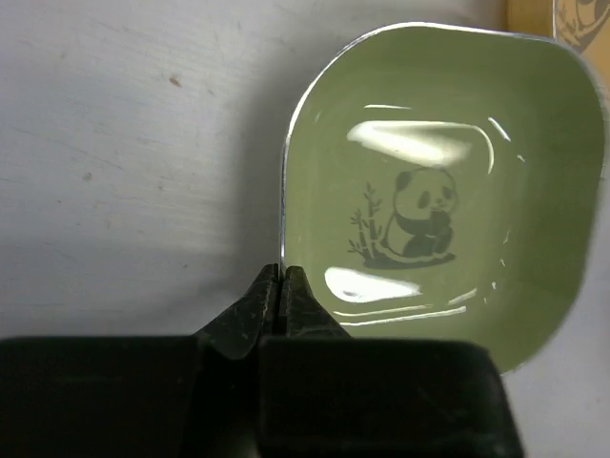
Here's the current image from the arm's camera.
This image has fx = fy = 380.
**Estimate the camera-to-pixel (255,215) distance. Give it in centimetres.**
approx. 15.4 cm

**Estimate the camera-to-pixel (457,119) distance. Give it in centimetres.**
approx. 17.3 cm

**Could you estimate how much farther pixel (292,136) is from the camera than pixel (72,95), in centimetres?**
approx. 2.4 cm

